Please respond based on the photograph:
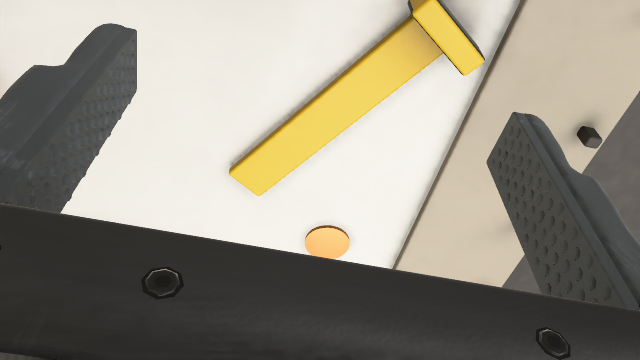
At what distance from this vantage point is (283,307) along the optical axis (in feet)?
0.198

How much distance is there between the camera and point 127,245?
0.205 ft

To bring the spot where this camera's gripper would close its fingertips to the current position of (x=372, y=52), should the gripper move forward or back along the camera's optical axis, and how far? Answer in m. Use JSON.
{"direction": "forward", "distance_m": 0.145}

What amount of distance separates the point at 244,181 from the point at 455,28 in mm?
175

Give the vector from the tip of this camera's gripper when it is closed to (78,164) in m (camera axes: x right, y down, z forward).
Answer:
(-0.056, 0.020, -0.039)

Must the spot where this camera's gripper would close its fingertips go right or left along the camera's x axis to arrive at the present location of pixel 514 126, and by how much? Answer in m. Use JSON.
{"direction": "right", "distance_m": 0.056}

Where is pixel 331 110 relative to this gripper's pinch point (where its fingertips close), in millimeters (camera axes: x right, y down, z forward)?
(5, -21, 169)

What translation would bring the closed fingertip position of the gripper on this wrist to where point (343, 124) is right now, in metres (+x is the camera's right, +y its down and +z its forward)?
(0.013, -0.012, 0.175)

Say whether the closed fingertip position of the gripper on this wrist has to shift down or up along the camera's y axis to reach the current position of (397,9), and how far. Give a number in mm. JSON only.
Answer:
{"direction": "up", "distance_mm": 74}

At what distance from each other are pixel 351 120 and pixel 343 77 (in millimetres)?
31

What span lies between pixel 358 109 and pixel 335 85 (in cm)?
2.2

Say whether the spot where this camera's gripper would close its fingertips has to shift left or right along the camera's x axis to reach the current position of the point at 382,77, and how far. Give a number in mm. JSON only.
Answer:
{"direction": "right", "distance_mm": 36}

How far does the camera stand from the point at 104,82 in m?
0.119

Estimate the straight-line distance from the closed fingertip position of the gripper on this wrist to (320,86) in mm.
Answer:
171

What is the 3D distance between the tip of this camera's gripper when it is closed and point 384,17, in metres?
0.160

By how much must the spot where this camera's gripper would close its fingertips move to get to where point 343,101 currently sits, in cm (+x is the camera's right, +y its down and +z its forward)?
(1.3, -2.6, 16.5)

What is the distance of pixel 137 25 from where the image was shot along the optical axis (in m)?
0.295

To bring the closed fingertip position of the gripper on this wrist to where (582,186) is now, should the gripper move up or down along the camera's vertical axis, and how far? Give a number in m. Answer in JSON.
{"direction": "down", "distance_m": 0.025}

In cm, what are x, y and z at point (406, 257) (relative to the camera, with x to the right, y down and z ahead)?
(6.9, 6.2, 40.3)

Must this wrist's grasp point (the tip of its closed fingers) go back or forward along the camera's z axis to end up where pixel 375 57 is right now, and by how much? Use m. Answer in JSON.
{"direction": "forward", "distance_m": 0.146}
